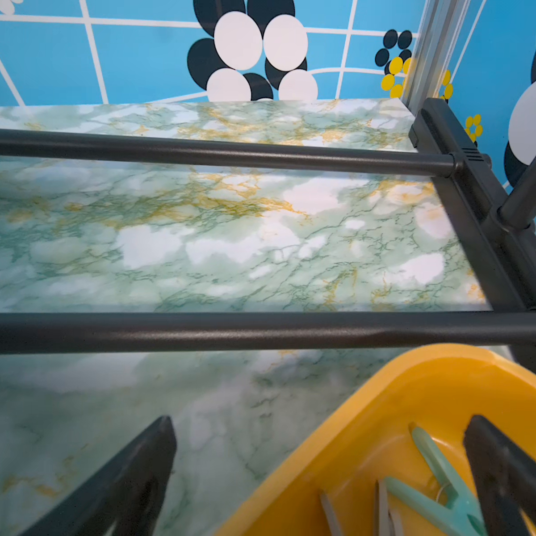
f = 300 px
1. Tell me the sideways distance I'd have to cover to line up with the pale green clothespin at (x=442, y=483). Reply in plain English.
Close to 5.8 centimetres right.
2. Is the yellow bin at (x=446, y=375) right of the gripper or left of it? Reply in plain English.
From what I can see, right.
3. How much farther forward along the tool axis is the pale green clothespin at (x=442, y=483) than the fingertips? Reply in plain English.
Approximately 2.4 centimetres.
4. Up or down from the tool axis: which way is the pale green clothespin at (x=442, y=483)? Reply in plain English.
Shift down.
